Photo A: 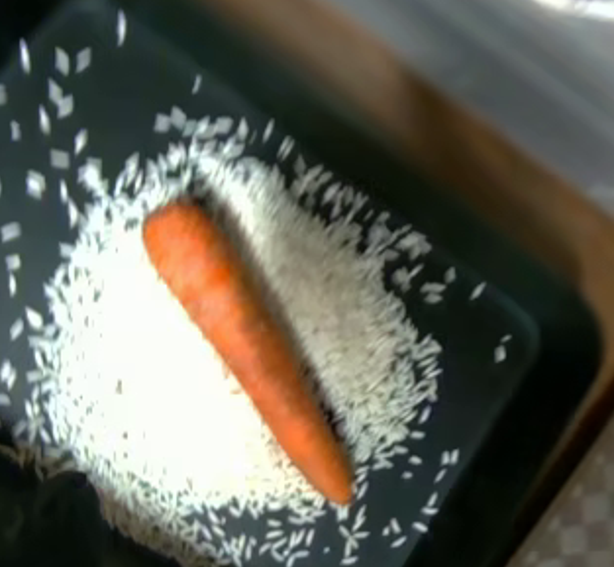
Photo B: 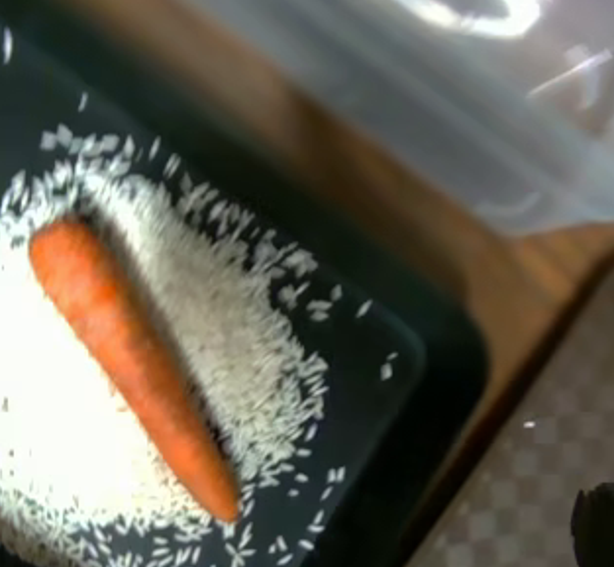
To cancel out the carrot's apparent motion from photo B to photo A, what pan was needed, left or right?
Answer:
right
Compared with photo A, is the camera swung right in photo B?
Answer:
yes
